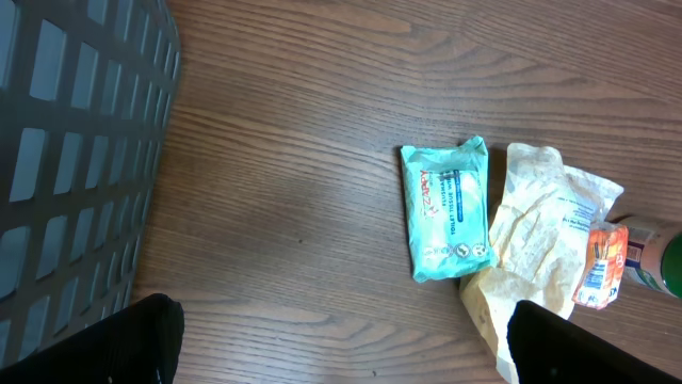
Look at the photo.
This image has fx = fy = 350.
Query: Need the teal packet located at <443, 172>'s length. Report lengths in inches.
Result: 4.7 inches
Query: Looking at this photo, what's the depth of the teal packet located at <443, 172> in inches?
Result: 12.0 inches
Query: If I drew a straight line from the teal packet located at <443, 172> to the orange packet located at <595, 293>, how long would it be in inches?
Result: 7.0 inches
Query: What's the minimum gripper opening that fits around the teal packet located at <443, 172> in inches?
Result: 2.7 inches
